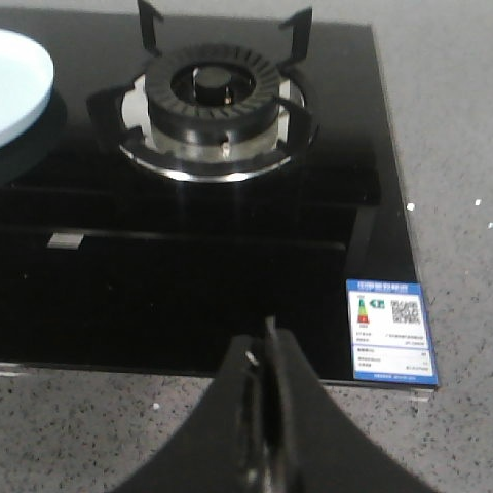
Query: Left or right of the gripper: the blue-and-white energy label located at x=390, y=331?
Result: right
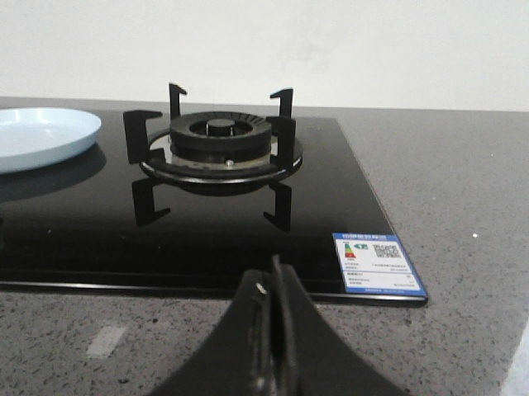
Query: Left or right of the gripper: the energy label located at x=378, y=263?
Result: right
